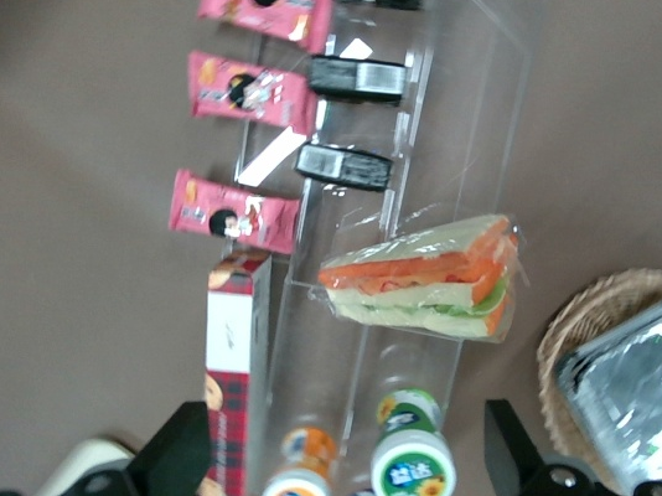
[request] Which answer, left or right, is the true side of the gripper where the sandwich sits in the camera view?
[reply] right
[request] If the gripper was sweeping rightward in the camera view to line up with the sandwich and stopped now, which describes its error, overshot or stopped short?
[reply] stopped short
